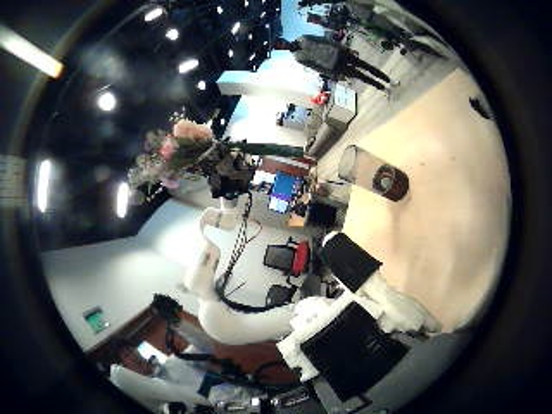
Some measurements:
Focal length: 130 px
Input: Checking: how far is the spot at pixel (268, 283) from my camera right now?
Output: Around 187 cm.
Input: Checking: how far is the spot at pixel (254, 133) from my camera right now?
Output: Around 418 cm.
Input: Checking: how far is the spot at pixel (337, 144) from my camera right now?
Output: Around 287 cm.
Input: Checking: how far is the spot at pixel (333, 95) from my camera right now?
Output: Around 206 cm.
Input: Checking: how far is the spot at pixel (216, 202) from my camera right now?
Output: Around 254 cm.
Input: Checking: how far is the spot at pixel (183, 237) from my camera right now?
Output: Around 202 cm.
